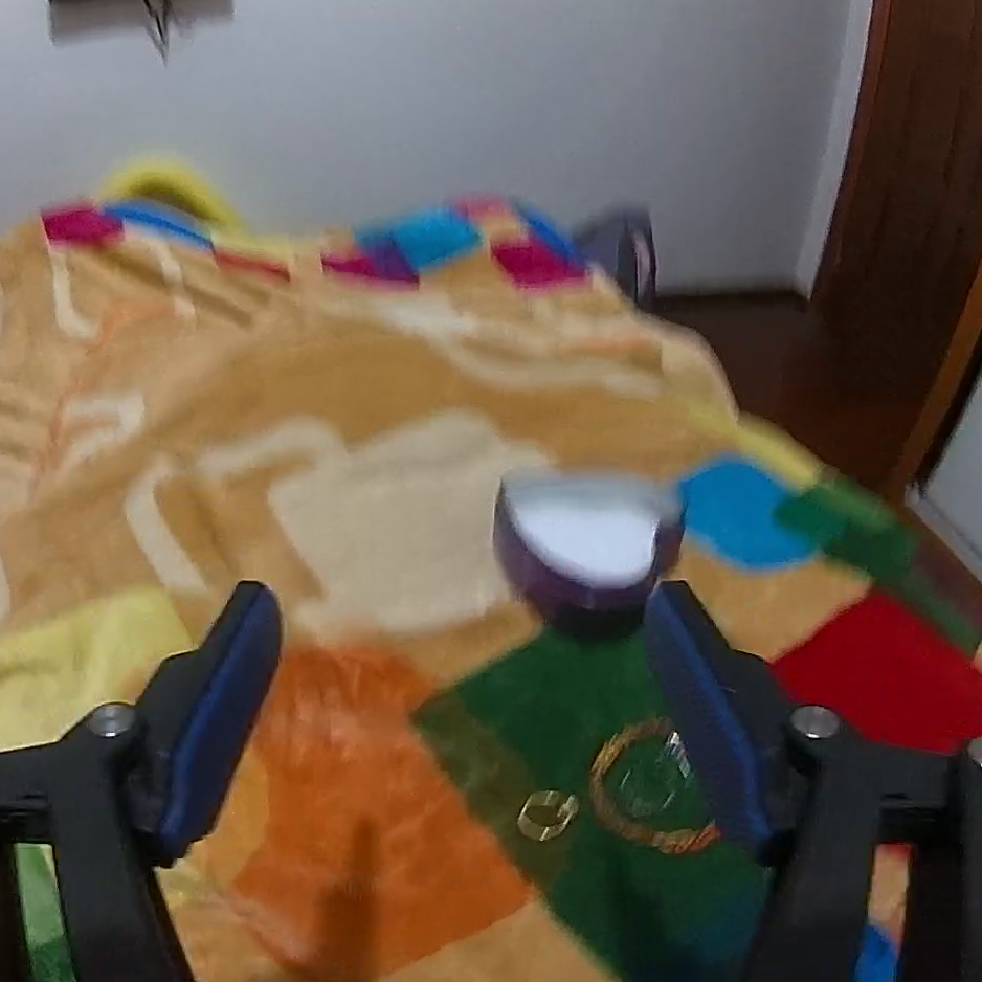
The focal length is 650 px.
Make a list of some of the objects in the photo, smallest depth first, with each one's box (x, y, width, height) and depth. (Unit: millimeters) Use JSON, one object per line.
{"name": "gold bangle", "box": [588, 717, 130, 138], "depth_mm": 194}
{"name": "gold ring", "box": [517, 790, 62, 53], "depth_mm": 207}

